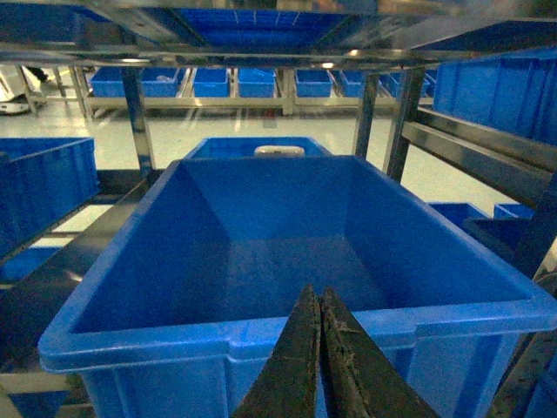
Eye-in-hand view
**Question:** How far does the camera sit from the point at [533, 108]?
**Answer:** 696 mm

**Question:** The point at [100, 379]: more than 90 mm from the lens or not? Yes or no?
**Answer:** yes

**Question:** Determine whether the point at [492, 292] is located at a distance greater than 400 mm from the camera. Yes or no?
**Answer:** no

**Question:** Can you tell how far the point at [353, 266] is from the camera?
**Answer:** 619 mm

